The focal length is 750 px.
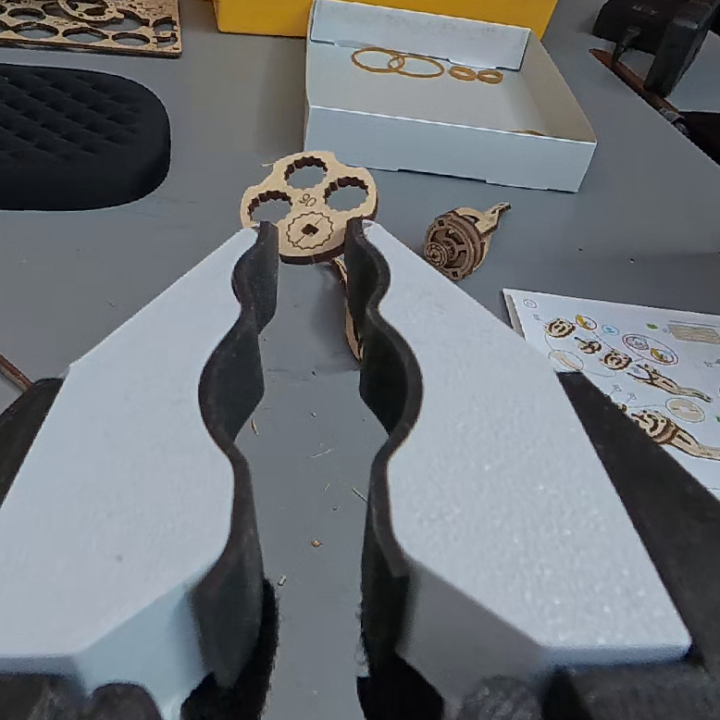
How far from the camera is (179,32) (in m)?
0.516

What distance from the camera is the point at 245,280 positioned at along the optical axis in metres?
0.115

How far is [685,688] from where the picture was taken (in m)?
0.066

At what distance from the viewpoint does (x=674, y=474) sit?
3.31 inches

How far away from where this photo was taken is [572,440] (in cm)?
8.8

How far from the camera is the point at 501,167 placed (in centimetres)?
43.2
